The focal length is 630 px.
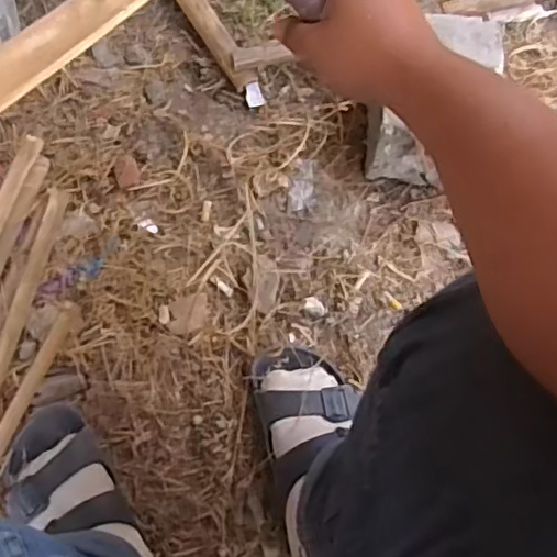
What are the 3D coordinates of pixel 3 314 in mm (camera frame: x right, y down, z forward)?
(-330, 41, 737)

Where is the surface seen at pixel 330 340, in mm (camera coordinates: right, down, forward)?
(58, 71, 777)

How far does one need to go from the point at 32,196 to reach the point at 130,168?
12.6 cm

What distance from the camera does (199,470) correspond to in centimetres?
73.6

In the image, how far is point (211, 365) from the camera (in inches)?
30.11

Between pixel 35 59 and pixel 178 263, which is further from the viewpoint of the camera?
pixel 178 263

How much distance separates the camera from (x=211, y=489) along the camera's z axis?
0.731m

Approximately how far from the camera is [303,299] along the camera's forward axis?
0.770 metres

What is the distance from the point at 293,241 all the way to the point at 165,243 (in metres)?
0.161

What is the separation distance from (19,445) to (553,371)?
583mm

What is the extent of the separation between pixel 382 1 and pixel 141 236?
0.464m

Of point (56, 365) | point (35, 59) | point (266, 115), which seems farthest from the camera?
point (266, 115)

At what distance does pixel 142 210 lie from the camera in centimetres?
78.8

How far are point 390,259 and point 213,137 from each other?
27.3 cm

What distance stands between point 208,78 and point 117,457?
491mm

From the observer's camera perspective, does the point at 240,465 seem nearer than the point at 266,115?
Yes

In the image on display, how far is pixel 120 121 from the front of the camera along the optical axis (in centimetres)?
81.6

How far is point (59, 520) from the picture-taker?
65.7 centimetres

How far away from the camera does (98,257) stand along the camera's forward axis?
77.2 cm

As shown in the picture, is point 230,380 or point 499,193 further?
point 230,380

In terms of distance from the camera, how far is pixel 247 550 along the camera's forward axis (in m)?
0.716

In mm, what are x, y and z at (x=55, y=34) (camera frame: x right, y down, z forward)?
(-143, -156, 381)

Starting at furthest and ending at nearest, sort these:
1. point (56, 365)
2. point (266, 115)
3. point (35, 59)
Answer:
point (266, 115) → point (56, 365) → point (35, 59)
